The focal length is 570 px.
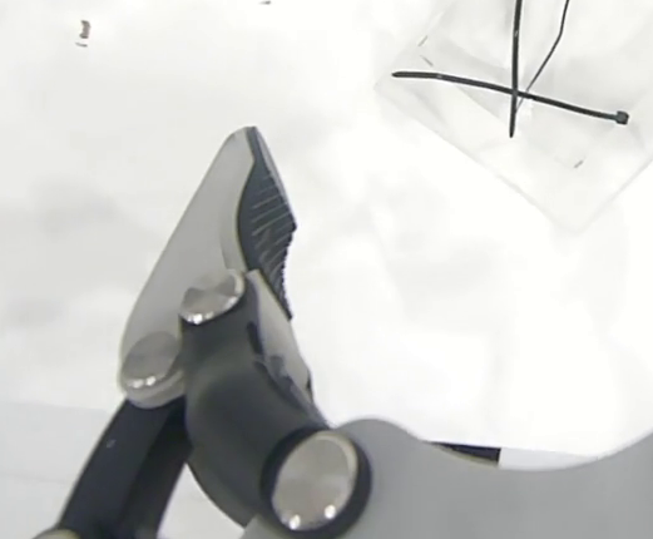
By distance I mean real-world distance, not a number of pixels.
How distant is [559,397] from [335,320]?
12.2 cm

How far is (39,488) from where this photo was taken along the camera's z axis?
1.794 metres

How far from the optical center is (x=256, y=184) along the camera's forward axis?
11.5cm

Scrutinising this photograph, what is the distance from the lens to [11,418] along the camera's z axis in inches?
65.88

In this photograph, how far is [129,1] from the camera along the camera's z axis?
243 millimetres

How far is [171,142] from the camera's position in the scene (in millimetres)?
278

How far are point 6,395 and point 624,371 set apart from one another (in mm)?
319

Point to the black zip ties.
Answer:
(519, 88)

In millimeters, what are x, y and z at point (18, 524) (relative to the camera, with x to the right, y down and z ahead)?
(-642, 529, 1895)

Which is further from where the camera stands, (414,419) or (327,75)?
(414,419)

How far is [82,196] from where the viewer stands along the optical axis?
12.19 inches

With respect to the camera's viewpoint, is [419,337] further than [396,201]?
Yes

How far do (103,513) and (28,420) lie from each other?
1.685 meters

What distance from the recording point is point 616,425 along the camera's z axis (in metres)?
0.302

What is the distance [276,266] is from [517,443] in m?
0.262

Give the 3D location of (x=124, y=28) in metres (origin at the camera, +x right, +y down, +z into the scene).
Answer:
(-0.080, -0.098, 0.251)

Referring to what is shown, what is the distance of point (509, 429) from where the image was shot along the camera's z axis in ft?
1.067
